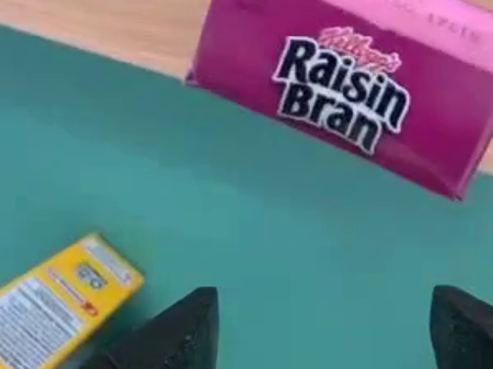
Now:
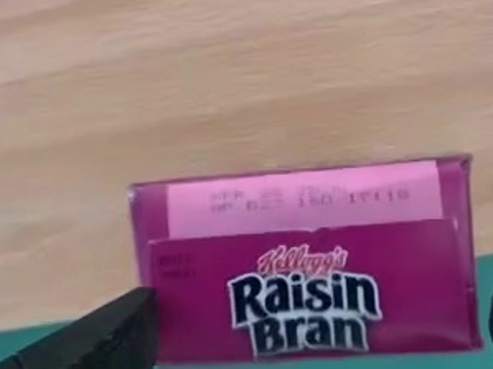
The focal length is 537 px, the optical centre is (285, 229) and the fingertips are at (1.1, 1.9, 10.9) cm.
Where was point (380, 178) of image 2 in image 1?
[462, 14]
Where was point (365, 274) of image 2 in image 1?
[405, 89]
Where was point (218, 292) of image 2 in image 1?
[275, 40]
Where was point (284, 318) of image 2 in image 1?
[318, 92]
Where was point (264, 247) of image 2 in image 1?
[334, 22]
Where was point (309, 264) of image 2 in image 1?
[364, 55]
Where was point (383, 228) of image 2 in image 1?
[441, 56]
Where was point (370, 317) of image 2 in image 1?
[389, 127]
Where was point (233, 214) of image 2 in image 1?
out of view
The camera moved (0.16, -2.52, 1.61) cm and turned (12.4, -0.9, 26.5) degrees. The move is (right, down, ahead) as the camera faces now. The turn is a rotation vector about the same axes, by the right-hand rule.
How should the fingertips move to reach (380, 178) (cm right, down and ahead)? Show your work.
In image 1: (462, 14)
Lens distortion: small
With the camera's turn undone = (462, 14) rotated by (-12.4, 0.9, -26.5) degrees = (376, 83)
Disparity in y = 83 - 178 = -95 px
Pixels from centre = 83 - 229 = -146 px
Depth = (focal length * move down - pixels from centre * move ahead) / disparity = (537 * (-2.52) - (-146) * 1.61) / (-95) = (-1353.24 - (-235.06)) / (-95) = -1118.18 / (-95) = 11.8 cm
Right of the camera = (x - centre x) * depth / focal length = (380 - 285) * 11.8 / 537 = 2.1 cm
Down from the camera = (y - centre y) * depth / focal length = (178 - 229) * 11.8 / 537 = -1.1 cm
Offset = (right, down, depth) - fingertips = (2.1, -1.1, 11.8) - (1.1, 1.9, 10.9) = (1.0, -3.0, 0.9) cm
Between the fingers? no
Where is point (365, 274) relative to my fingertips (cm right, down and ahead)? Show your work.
In image 1: (405, 89)
Lens distortion: small
With the camera's turn undone = (405, 89) rotated by (-12.4, 0.9, -26.5) degrees = (362, 165)
Disparity in y = 165 - 274 = -109 px
Pixels from centre = 165 - 229 = -64 px
Depth = (focal length * move down - pixels from centre * move ahead) / disparity = (537 * (-2.52) - (-64) * 1.61) / (-109) = (-1353.24 - (-103.04)) / (-109) = -1250.2 / (-109) = 11.5 cm
Right of the camera = (x - centre x) * depth / focal length = (365 - 285) * 11.5 / 537 = 1.7 cm
Down from the camera = (y - centre y) * depth / focal length = (274 - 229) * 11.5 / 537 = 1.0 cm
Offset = (right, down, depth) - fingertips = (1.7, 1.0, 11.5) - (1.1, 1.9, 10.9) = (0.6, -0.9, 0.6) cm
Between the fingers? maybe
